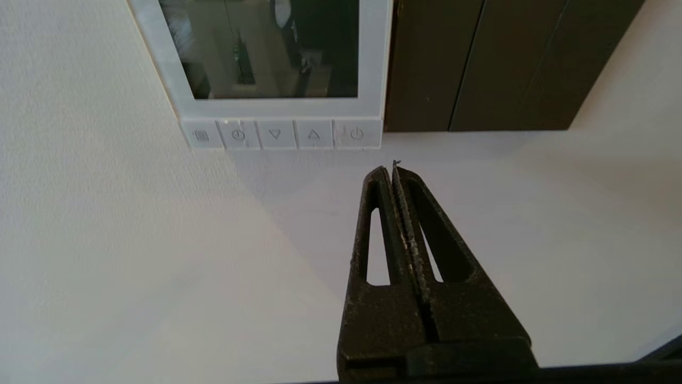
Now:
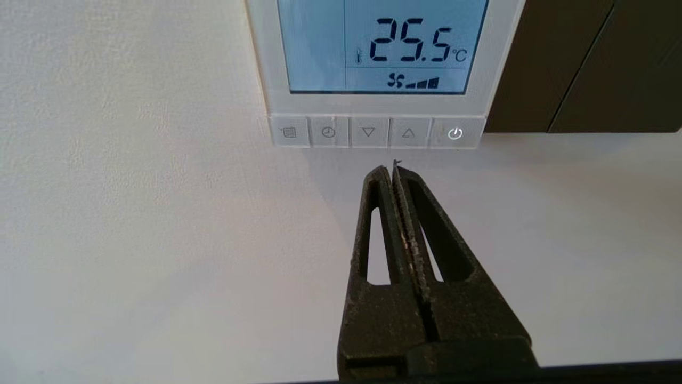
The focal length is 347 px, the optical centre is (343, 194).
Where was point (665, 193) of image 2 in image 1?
[579, 184]
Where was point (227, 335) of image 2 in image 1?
[187, 332]
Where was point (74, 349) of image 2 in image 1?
[34, 352]
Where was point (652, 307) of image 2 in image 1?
[587, 291]
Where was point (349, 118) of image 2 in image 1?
[255, 122]
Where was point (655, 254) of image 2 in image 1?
[580, 241]
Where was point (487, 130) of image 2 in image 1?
[387, 130]
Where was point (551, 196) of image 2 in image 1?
[474, 189]
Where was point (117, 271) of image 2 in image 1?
[67, 273]
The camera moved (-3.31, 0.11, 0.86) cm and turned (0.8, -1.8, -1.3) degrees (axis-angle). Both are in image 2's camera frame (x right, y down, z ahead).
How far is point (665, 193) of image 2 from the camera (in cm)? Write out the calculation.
Match in image 1: (579, 184)
Lens distortion: small
Corrected for the turn = (579, 184) rotated by (-0.8, 1.8, 1.3) degrees = (595, 194)
Shift in x = 595 − 665 = -70 px
Pixels from centre = 595 − 343 = 252 px
Depth = (focal length × move right − pixels from centre × move ahead) ÷ shift = (347 × (-3.31) − 252 × 0.86) ÷ (-70) = (-1148.57 − 216.72) ÷ (-70) = -1365.29 ÷ (-70) = 19.5 cm
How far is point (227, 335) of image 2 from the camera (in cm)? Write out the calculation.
Match in image 1: (187, 332)
Lens distortion: small
Corrected for the turn = (187, 332) rotated by (-0.8, 1.8, 1.3) degrees = (196, 332)
Shift in x = 196 − 227 = -31 px
Pixels from centre = 196 − 343 = -147 px
Depth = (focal length × move right − pixels from centre × move ahead) ÷ shift = (347 × (-3.31) − (-147) × 0.86) ÷ (-31) = (-1148.57 − (-126.42)) ÷ (-31) = -1022.15 ÷ (-31) = 33.0 cm
